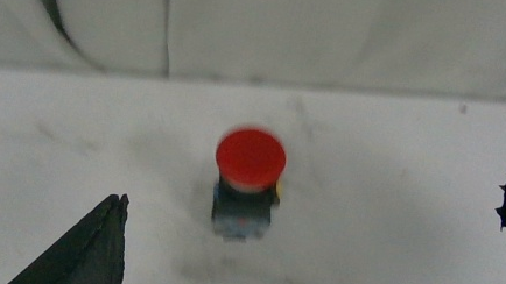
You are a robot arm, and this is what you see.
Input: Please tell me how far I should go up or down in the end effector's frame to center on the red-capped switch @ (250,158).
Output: Down: 8.7 cm.
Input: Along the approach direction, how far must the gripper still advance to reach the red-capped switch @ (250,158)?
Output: 12.3 cm.
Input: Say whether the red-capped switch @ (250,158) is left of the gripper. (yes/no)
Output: Yes.
